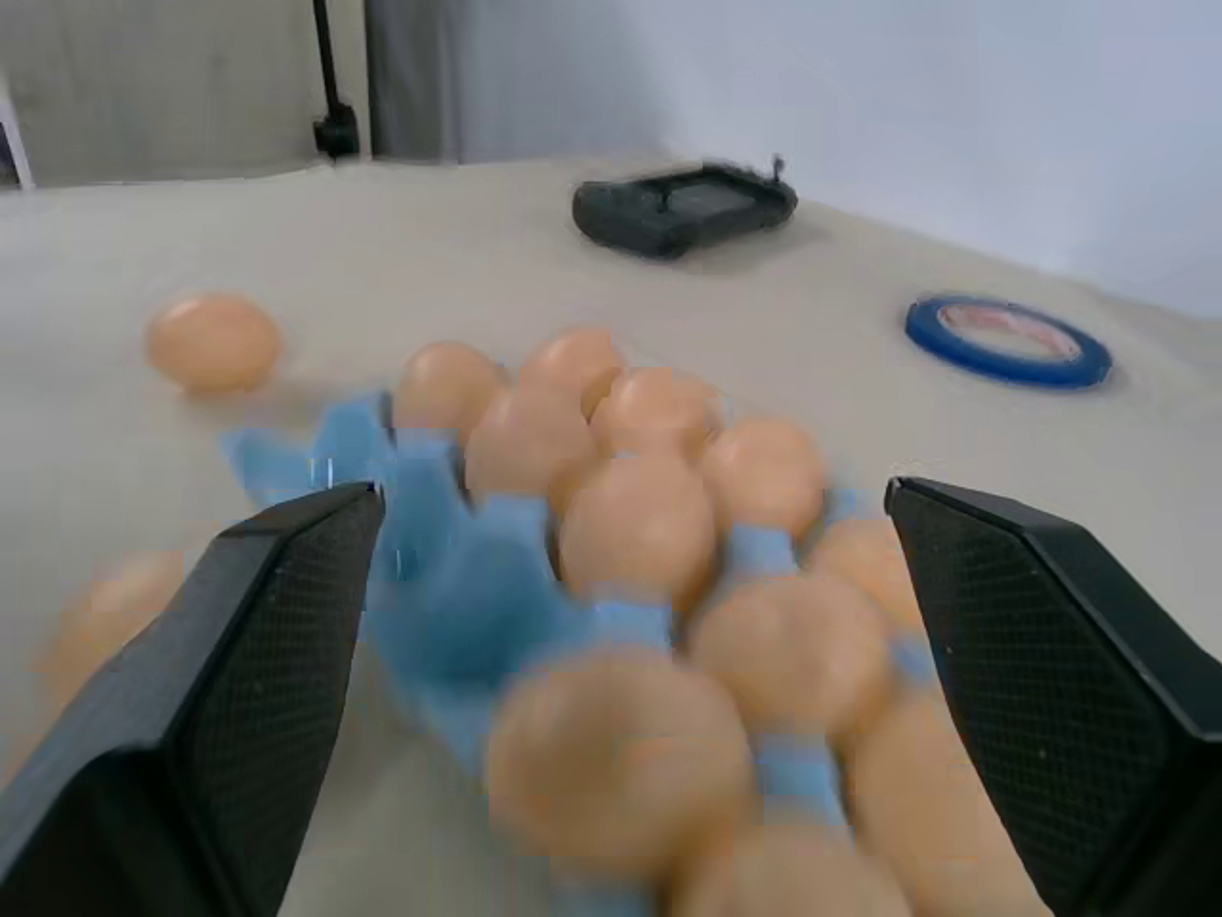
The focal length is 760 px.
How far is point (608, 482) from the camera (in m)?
0.208
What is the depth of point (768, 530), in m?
0.214
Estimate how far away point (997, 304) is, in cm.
52.6
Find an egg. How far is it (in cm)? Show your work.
Location: (218, 344)
Edge pixels: (213, 295), (213, 392)
Size in pixels = 392 − 295 = 97 px
True size ≈ 4.0 cm
Depth = focal length × true size / size in pixels = 760 × 4.0 / 97 = 31.3 cm
